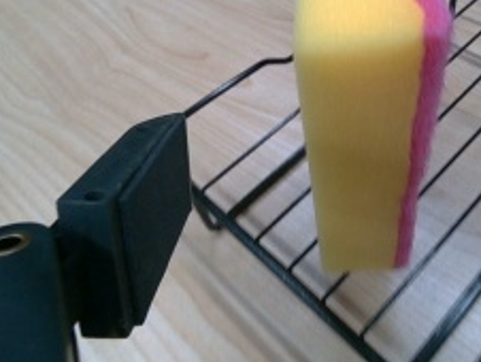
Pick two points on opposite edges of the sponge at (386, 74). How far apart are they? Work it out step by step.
True size ≈ 2.8 cm
Opposite edges: (296, 74), (443, 74)
Apparent size = 443 − 296 = 147 px
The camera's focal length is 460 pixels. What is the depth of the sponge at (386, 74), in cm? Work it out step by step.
Depth = focal length × true size / apparent size = 460 × 2.8 / 147 = 8.8 cm
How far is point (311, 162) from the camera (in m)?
0.115
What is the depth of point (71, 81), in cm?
31.0
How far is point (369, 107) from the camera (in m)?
0.096
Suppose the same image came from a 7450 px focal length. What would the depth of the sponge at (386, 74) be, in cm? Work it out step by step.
Depth = focal length × true size / apparent size = 7450 × 2.8 / 147 = 141.9 cm
